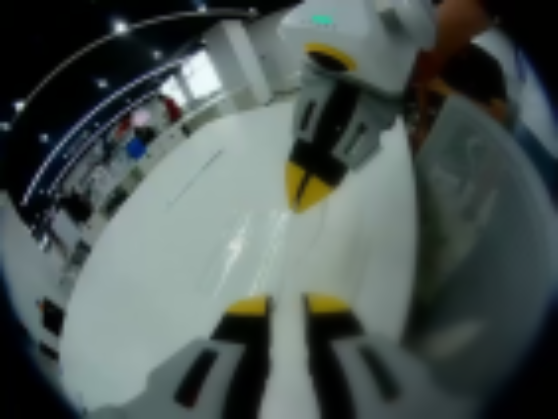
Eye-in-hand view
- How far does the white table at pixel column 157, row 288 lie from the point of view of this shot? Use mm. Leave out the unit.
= 287
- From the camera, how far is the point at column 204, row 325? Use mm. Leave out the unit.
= 214
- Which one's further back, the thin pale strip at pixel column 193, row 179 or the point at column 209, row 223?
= thin pale strip at pixel column 193, row 179
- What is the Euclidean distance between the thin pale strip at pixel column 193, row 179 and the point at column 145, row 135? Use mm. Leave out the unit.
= 3728
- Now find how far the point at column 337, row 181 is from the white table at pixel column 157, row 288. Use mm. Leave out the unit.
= 377
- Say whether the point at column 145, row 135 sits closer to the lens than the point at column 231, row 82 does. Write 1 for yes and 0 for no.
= 1
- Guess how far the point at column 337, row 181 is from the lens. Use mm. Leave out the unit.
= 142
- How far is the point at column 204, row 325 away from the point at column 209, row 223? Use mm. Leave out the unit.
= 211
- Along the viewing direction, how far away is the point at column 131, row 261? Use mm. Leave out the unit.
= 375
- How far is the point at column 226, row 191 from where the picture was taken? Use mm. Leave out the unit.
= 425
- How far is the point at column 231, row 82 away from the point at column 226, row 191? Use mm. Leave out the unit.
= 4654
